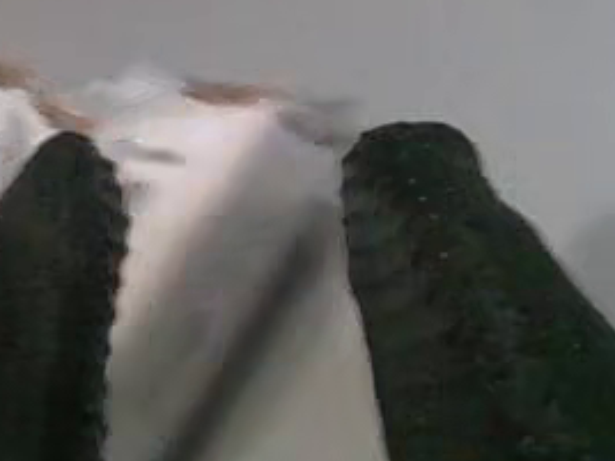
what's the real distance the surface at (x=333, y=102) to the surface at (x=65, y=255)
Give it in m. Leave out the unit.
0.127
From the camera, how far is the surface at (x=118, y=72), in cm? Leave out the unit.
24.1
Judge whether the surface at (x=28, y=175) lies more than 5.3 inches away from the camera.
no
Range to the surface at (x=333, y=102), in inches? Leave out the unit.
7.7
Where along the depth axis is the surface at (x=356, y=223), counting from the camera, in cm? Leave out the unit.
9.5
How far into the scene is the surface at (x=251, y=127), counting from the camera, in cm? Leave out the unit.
14.8
